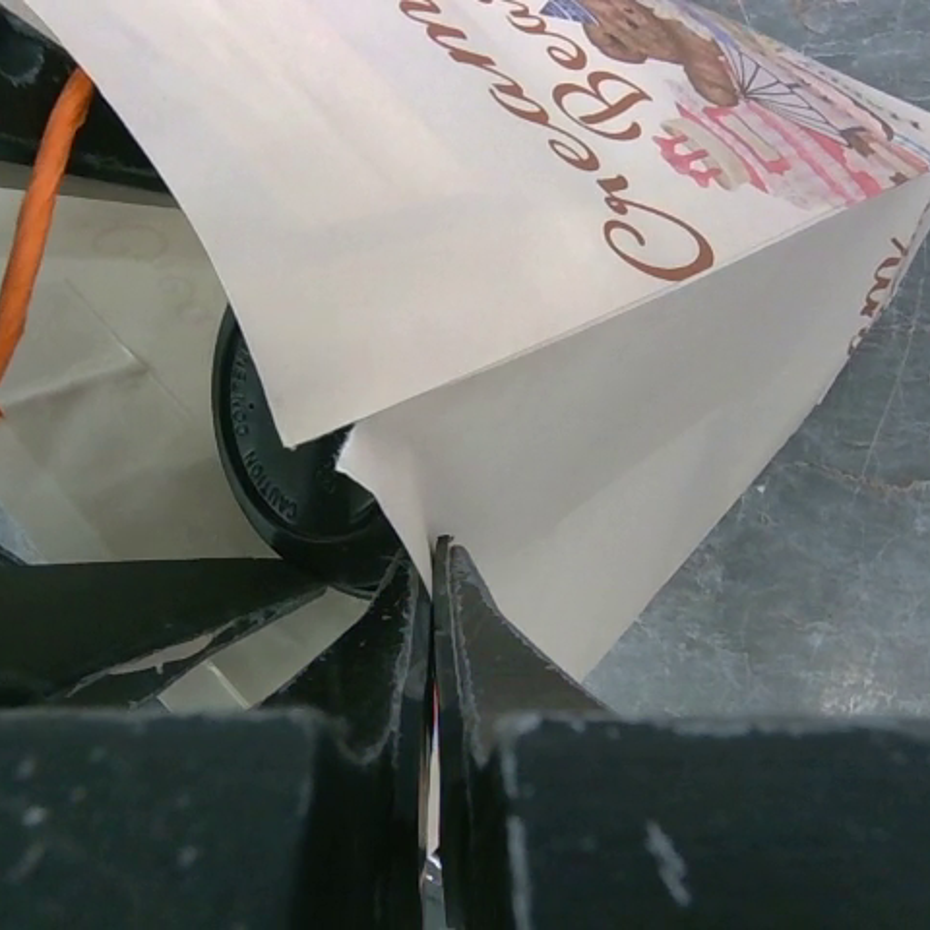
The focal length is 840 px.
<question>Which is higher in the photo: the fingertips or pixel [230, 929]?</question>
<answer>the fingertips</answer>
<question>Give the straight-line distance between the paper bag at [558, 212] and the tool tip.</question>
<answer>0.064 m</answer>
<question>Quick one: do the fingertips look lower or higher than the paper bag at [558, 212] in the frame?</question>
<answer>lower</answer>
